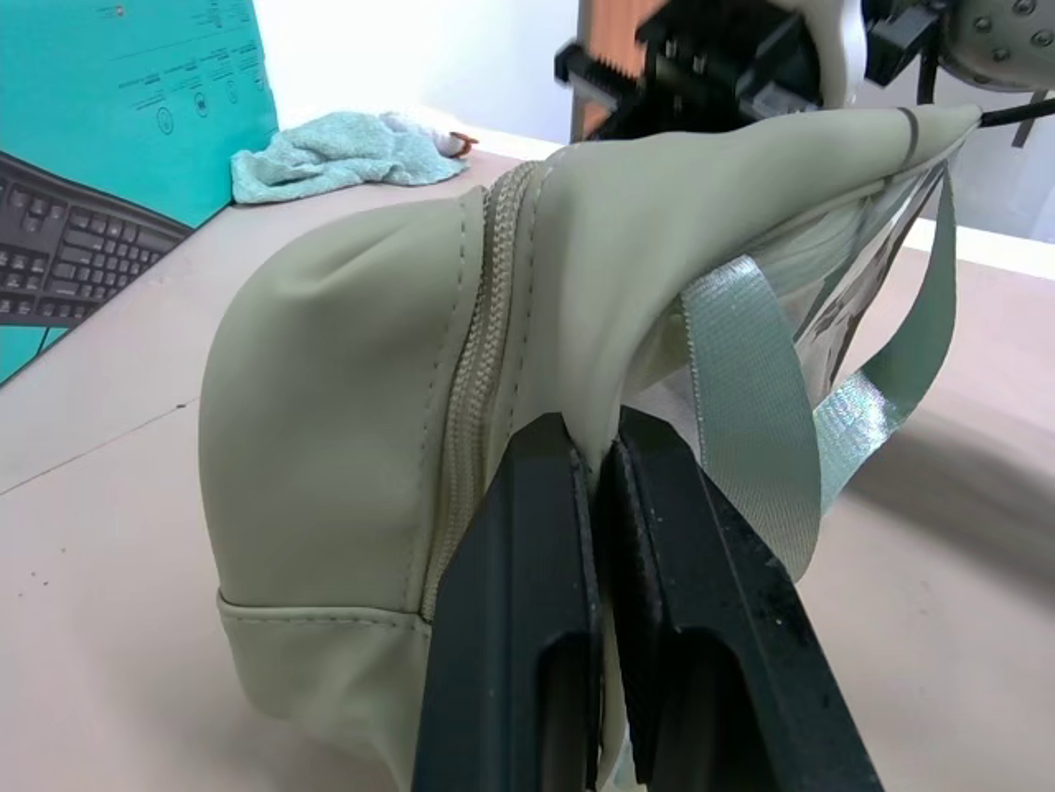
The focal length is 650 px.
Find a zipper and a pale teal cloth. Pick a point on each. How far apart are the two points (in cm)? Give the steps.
Zipper: pixel (478, 370), depth ≈ 10.6 cm
Pale teal cloth: pixel (342, 149), depth ≈ 58.3 cm
Offset in the image plane ≈ 27.4 cm
Depth offset = 58.3 - 10.6 = 47.7 cm
Straight-line distance = √(offset in the image plane² + depth offset²) = √(27.4² + 47.7²) = 55.0 cm
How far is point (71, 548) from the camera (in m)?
0.234
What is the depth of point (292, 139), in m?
0.577
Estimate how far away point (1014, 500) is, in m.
0.272
